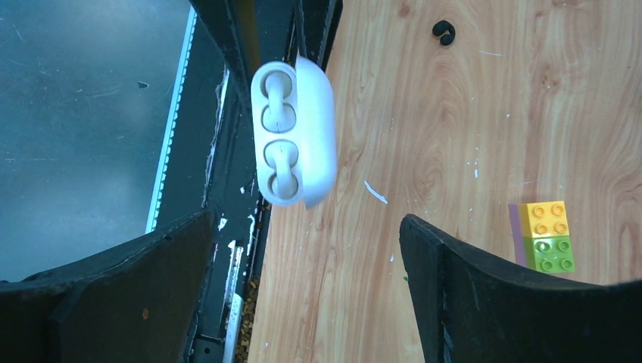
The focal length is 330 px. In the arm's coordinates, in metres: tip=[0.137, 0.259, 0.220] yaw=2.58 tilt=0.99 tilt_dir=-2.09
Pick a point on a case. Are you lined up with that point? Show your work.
Case: at (314, 128)
Spot straight below the gripper: (329, 217)
Error right in the picture ≈ 0.007 m (as if seen from straight overhead; perspective puts the point's pixel left of the landing spot)
Error up in the picture ≈ 0.036 m
Picture right, in the arm's axes = (cos(yaw), sin(yaw)) = (cos(2.58), sin(2.58)) = (-0.846, 0.533)
Picture up, in the arm's axes = (-sin(yaw), cos(yaw)) = (-0.533, -0.846)
Move = error right * picture right + error up * picture up = 0.007 * (-0.846, 0.533) + 0.036 * (-0.533, -0.846) = (-0.025, -0.027) m
Goal = tip + move = (0.137, 0.259) + (-0.025, -0.027) = (0.112, 0.232) m
Distance to move = sqrt((-0.025)^2 + (-0.027)^2) = 0.037 m
Lined up (within 0.02 m)? 0.037 >= 0.02, so no
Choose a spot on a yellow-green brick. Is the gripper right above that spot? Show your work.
Yellow-green brick: at (548, 235)
Spot straight below the gripper: (329, 217)
Error right in the picture ≈ 0.198 m
Error up in the picture ≈ -0.017 m
Picture right, in the arm's axes = (cos(yaw), sin(yaw)) = (cos(2.58), sin(2.58)) = (-0.846, 0.533)
Picture up, in the arm's axes = (-sin(yaw), cos(yaw)) = (-0.533, -0.846)
Move = error right * picture right + error up * picture up = 0.198 * (-0.846, 0.533) + (-0.017) * (-0.533, -0.846) = (-0.158, 0.120) m
Goal = tip + move = (0.137, 0.259) + (-0.158, 0.120) = (-0.021, 0.379) m
Distance to move = sqrt((-0.158)^2 + 0.120^2) = 0.198 m
Lined up (within 0.02 m)? 0.198 >= 0.02, so no
